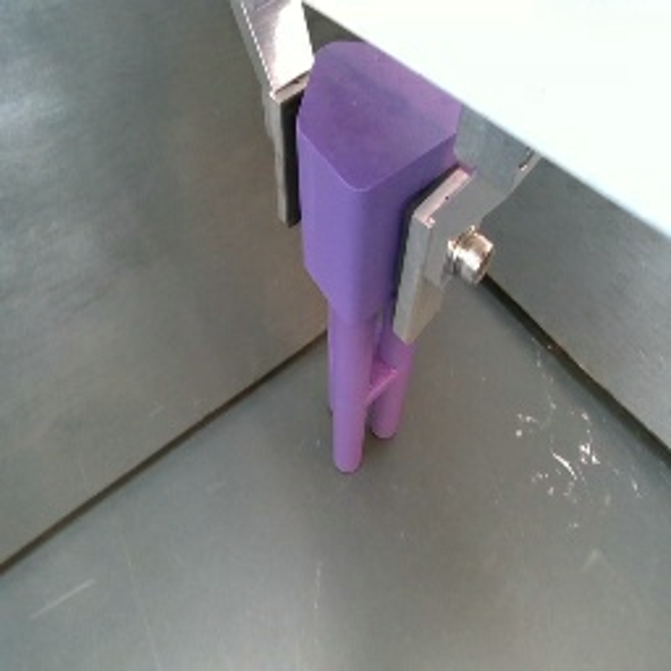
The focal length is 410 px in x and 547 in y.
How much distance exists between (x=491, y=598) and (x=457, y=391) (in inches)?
3.42

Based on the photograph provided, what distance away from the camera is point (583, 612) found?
0.611 feet

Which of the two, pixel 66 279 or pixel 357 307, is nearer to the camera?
pixel 357 307

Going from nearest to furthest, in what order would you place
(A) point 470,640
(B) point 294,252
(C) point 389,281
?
1. (C) point 389,281
2. (A) point 470,640
3. (B) point 294,252

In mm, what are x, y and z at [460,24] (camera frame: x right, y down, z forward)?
(24, -43, 75)

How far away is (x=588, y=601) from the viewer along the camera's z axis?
0.618 ft

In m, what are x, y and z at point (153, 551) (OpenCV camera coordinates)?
(-0.089, 0.081, 0.207)

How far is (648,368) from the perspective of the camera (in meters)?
0.217

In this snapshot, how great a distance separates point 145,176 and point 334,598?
187mm

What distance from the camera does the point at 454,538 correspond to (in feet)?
0.670

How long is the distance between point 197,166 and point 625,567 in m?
0.265

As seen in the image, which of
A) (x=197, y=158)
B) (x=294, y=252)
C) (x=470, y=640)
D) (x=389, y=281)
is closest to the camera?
(x=389, y=281)

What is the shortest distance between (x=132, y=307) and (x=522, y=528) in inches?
8.60

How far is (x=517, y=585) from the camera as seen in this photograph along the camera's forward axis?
0.193m

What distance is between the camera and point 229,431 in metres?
0.238

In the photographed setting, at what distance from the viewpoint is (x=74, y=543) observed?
210 mm

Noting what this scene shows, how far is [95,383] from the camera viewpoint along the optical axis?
211mm

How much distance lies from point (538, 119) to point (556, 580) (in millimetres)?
182

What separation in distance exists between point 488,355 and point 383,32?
20.2 cm

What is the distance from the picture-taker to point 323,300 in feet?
0.848

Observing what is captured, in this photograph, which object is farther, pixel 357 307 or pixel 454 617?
pixel 454 617

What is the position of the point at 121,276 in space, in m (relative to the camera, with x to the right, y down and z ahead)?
(-0.107, -0.024, 0.213)

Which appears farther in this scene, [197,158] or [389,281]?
[197,158]
